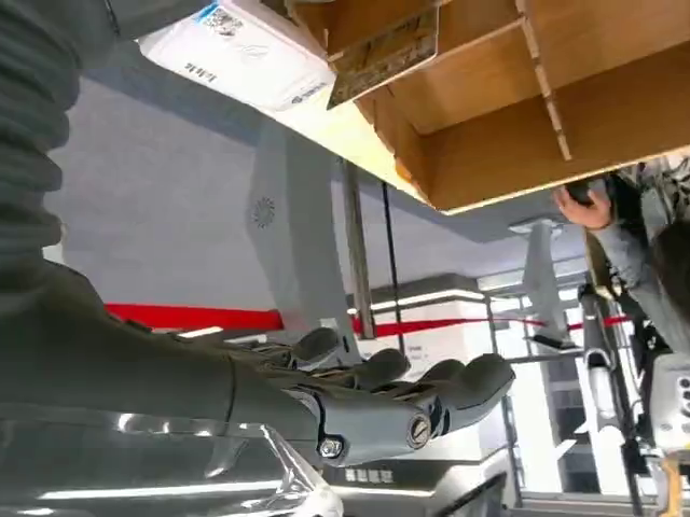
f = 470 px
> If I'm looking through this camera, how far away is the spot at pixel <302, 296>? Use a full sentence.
The spot at pixel <302, 296> has a depth from the camera of 126.4 cm.
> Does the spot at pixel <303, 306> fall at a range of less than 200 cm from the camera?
Yes
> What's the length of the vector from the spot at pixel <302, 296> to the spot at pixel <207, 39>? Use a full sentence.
The spot at pixel <207, 39> lies at a distance from the spot at pixel <302, 296> of about 99.7 cm.
